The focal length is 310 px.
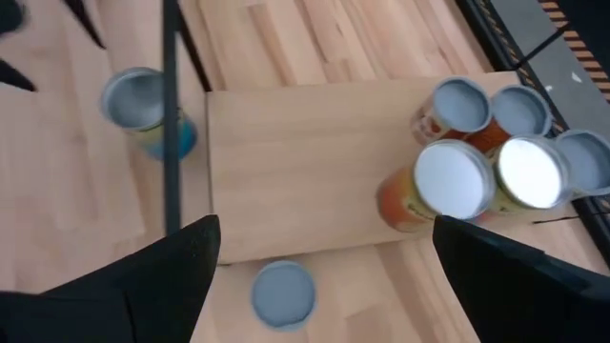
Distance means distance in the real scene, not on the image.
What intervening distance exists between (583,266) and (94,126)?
651mm

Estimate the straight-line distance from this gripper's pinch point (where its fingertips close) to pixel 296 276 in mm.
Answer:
219

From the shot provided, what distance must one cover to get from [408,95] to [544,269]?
358mm

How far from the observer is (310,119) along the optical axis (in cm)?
37.0

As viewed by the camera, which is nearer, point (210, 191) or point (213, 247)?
point (213, 247)

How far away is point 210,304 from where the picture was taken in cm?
34.0

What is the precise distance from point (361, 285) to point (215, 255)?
0.296m

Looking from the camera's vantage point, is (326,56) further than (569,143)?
Yes

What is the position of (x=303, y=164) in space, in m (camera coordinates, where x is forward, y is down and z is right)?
(0.353, -0.010, 0.000)

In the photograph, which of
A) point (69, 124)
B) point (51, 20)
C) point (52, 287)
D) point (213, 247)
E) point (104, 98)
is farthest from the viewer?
point (51, 20)

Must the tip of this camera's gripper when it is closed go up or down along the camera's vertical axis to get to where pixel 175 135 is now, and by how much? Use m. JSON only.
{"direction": "up", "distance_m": 0.044}

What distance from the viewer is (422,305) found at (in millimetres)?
361

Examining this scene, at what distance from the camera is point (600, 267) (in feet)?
1.292

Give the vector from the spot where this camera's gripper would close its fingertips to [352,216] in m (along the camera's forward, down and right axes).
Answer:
(0.231, 0.030, 0.044)

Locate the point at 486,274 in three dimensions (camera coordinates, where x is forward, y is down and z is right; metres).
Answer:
(0.081, 0.027, 0.048)

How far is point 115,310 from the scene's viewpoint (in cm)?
5.5

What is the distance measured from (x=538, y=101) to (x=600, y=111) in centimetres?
179.4

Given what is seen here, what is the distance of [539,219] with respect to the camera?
36.3 cm

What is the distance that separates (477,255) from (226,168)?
29.3 cm

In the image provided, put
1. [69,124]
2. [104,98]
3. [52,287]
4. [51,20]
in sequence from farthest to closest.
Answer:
[51,20], [69,124], [52,287], [104,98]

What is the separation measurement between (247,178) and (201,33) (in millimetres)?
243

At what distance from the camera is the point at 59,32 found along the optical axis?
42.2 centimetres

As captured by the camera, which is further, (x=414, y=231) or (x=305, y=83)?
(x=305, y=83)

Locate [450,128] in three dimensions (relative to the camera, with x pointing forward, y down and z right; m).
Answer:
(0.315, -0.046, 0.151)

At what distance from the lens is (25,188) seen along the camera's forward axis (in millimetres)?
357

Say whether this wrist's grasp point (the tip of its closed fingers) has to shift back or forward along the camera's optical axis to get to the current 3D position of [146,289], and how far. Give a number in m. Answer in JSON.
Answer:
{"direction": "back", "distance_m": 0.046}

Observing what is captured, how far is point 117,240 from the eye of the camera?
350 millimetres
